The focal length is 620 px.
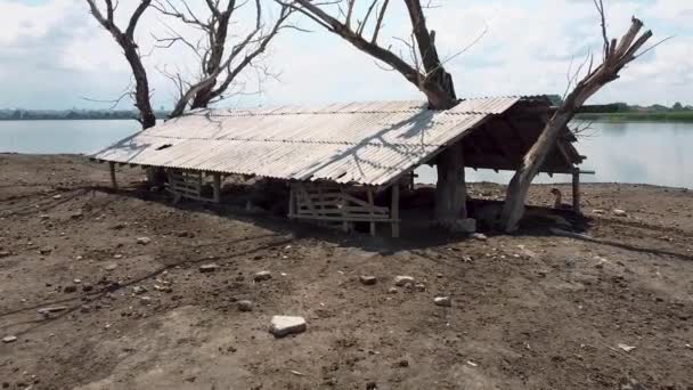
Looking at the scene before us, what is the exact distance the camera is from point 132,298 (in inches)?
287

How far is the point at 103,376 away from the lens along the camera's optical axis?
538cm

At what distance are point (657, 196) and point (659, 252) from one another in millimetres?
6996

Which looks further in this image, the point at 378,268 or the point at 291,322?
the point at 378,268

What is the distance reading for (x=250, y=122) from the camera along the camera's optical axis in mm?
15180

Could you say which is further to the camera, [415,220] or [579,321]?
[415,220]

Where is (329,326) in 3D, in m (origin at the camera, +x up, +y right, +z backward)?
(-1.34, -0.17, -6.25)

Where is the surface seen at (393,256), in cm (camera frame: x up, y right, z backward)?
(-84, 65, -849)

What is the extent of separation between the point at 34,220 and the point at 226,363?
8.34 m

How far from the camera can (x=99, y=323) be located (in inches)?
259

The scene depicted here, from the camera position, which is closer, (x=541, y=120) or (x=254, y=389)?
(x=254, y=389)

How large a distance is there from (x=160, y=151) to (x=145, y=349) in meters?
9.82

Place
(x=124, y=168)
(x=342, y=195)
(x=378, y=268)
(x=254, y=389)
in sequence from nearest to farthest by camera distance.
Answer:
(x=254, y=389)
(x=378, y=268)
(x=342, y=195)
(x=124, y=168)

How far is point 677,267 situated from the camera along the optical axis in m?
8.35

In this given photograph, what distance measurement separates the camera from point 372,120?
40.3ft

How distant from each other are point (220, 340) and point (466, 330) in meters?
2.44

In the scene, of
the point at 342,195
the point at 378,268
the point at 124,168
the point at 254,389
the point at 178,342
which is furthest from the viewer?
the point at 124,168

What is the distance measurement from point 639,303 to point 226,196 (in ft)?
30.4

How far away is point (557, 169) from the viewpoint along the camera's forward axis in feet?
40.5

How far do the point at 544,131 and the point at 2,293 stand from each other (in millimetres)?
8527

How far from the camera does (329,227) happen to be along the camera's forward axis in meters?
10.2

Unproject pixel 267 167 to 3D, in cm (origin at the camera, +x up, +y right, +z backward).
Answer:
(51, -144, -1120)

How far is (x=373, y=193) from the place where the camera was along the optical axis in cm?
1023
